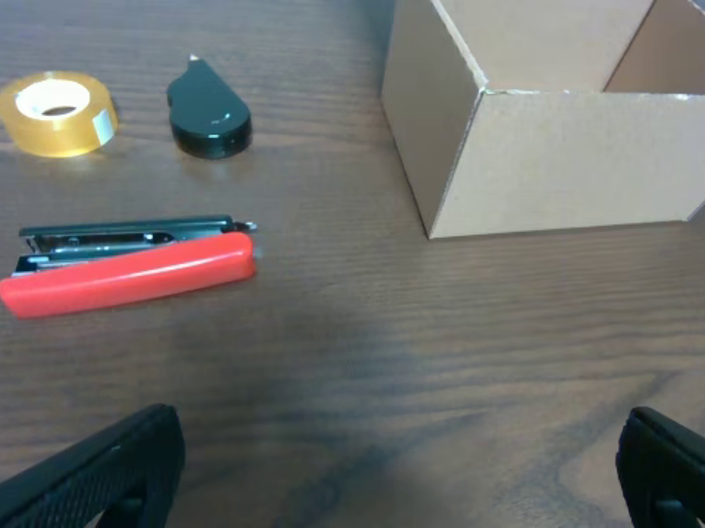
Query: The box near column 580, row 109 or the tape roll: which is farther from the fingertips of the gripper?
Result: the tape roll
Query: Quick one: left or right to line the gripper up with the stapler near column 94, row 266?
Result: left
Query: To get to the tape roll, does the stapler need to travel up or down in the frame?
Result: up
